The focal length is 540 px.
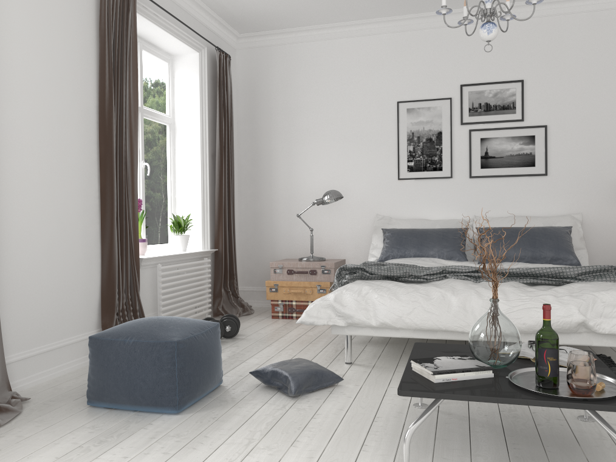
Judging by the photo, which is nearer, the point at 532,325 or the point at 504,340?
the point at 504,340

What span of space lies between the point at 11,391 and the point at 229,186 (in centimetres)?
310

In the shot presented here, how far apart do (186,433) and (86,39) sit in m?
2.69

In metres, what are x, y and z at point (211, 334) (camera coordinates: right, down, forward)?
(-0.52, 0.56, 2.92)

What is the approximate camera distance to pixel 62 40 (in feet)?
11.2

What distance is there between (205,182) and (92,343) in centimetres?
282

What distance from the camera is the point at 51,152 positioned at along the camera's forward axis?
130 inches

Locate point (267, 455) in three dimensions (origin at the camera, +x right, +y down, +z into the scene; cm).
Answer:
(-16, 90, 216)

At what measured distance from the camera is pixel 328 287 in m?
5.08

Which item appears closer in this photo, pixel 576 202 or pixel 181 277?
pixel 181 277

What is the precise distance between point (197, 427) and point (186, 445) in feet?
0.66

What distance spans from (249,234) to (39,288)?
3014 millimetres

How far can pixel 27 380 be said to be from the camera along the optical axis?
309 centimetres

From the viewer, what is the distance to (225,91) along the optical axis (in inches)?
217

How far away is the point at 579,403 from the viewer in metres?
1.80

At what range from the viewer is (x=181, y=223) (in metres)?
5.01

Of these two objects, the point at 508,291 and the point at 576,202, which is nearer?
the point at 508,291

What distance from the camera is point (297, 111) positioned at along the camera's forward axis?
19.3 feet

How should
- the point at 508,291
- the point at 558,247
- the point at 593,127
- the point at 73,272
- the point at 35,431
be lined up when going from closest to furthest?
the point at 35,431 < the point at 508,291 < the point at 73,272 < the point at 558,247 < the point at 593,127

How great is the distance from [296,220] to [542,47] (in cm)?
299

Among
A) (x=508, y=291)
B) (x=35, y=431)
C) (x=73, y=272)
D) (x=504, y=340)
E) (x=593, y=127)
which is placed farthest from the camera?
(x=593, y=127)

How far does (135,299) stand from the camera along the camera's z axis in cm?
396

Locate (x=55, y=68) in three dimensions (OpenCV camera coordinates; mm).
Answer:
(-1569, -1012, 3351)
